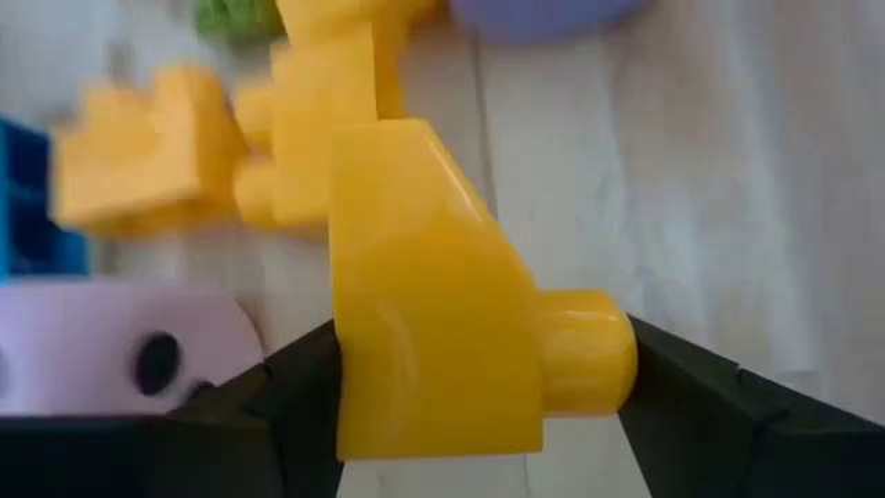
Distance from the end of the fingers to the yellow brick @ [434, 345], please. Answer in cm. Roughly is fine. -> 3
